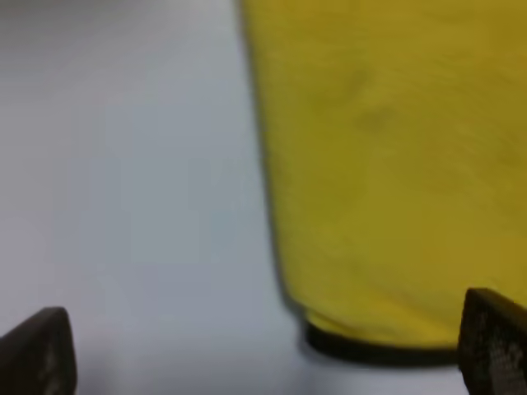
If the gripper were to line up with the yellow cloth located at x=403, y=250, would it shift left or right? right
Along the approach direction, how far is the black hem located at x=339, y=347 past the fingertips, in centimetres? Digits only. 7.2
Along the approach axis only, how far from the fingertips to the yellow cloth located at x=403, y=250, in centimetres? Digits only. 8.3
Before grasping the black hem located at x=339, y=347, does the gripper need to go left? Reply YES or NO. NO
